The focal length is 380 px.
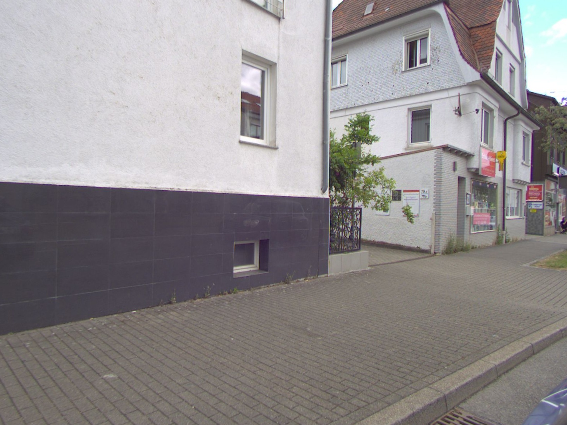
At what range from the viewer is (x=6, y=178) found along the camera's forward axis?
142 inches

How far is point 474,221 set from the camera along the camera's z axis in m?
15.6

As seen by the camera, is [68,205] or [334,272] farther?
[334,272]

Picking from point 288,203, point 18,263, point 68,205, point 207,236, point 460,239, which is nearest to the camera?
point 18,263

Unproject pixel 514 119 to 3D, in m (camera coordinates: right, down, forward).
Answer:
(11.16, -4.38, 19.97)

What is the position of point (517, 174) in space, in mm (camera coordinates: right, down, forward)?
(11591, -1827, 20477)

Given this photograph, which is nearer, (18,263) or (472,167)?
(18,263)

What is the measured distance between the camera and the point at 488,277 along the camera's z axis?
8.98 metres

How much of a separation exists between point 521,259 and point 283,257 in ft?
30.1

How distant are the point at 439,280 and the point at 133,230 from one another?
631 cm

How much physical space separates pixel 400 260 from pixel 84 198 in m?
8.74

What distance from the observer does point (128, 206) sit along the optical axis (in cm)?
460

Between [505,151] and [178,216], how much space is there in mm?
15897

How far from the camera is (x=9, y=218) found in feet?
11.9

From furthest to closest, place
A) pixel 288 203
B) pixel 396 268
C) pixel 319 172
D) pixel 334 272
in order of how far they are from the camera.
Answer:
pixel 396 268, pixel 334 272, pixel 319 172, pixel 288 203

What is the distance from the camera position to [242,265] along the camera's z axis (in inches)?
257

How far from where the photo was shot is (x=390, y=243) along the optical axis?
47.1 ft

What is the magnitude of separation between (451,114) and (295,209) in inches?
428

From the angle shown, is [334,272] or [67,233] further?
[334,272]

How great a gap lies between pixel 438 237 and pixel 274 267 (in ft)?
27.1

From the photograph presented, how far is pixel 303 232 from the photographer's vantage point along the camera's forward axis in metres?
7.35

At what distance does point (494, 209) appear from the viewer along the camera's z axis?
711 inches

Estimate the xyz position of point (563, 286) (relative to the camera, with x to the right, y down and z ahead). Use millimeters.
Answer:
(5684, 1451, 8508)
